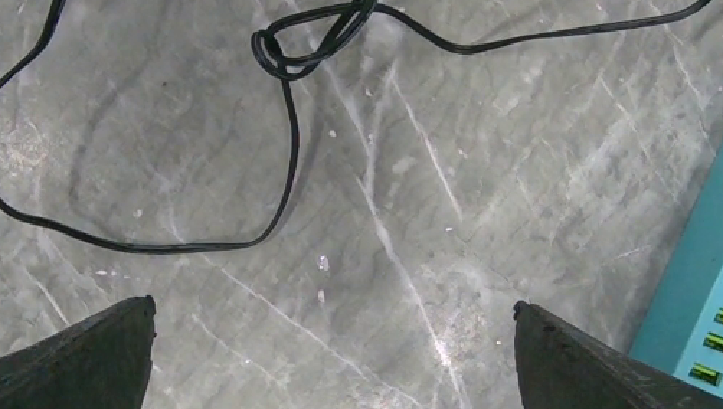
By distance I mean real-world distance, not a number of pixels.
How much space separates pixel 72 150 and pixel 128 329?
0.12m

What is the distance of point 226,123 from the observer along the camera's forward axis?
0.767ft

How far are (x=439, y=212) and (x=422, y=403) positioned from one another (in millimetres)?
77

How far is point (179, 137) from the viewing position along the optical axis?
23.3cm

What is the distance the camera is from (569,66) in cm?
24.2

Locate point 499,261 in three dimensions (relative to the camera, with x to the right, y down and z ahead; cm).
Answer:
(5.4, 2.3, 24.5)

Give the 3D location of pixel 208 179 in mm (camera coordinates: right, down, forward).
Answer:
(-58, -9, 234)

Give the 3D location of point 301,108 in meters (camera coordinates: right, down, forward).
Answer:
(-0.022, -0.036, 0.236)

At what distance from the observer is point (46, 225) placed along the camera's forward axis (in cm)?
20.8

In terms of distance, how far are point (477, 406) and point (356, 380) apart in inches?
1.99

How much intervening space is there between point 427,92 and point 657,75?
91mm

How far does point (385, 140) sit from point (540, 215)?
6.8 cm

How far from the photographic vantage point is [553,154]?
24.4 centimetres

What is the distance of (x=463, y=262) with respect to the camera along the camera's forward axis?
0.24 metres

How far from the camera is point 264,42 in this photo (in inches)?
8.51

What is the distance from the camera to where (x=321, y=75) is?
23.5cm

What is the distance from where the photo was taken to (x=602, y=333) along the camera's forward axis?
9.83 inches

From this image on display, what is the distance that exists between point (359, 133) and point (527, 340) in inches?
4.83
